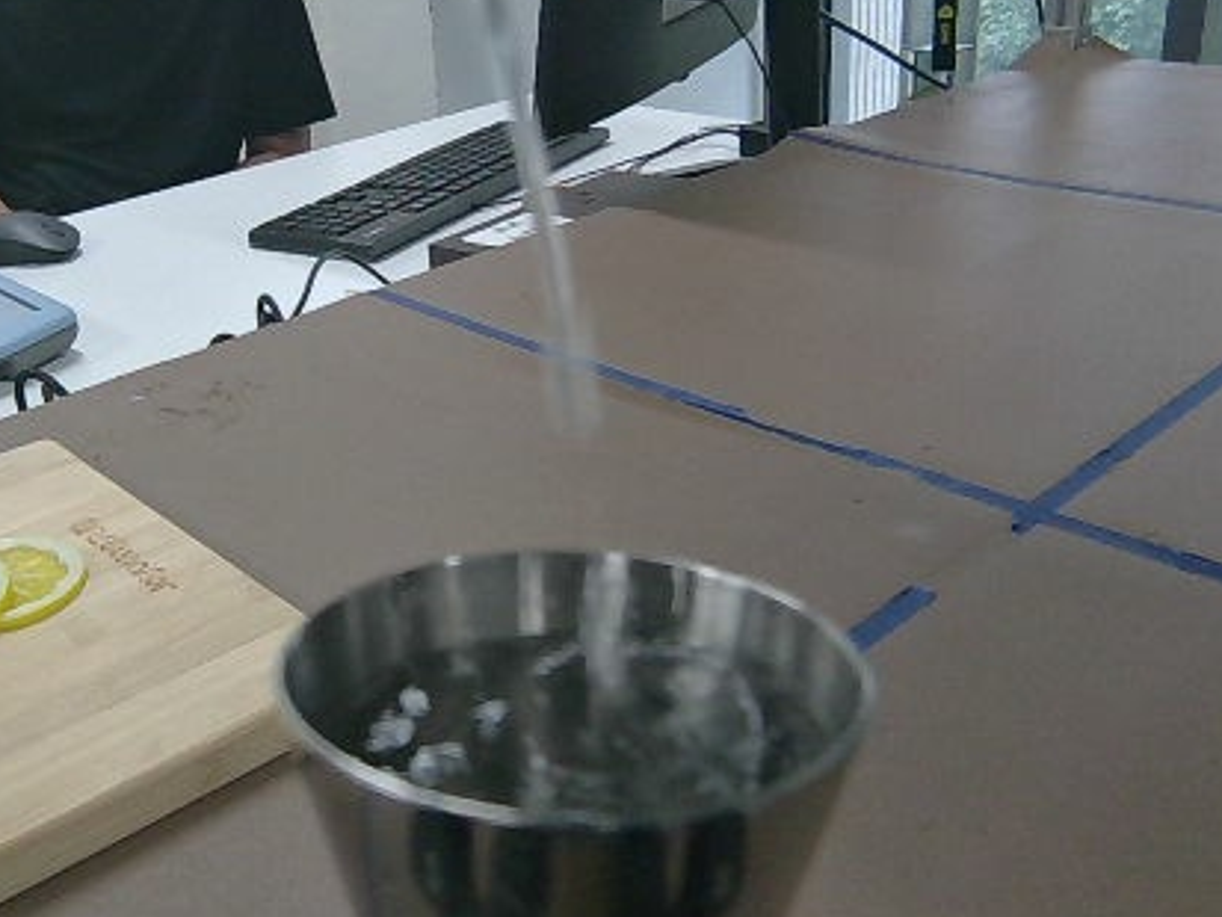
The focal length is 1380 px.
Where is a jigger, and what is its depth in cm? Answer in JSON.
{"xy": [578, 856], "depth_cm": 9.8}
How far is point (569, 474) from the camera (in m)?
0.56
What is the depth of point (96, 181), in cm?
169.4
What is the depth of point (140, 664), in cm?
42.7
